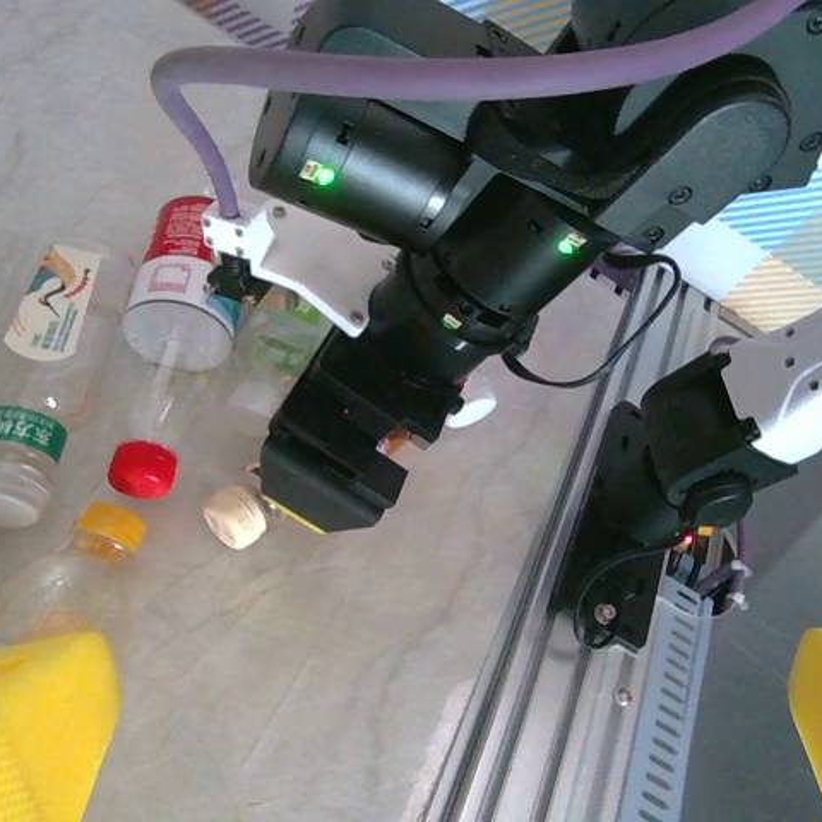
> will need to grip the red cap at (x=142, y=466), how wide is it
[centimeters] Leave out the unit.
3.1
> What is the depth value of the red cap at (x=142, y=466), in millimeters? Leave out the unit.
339
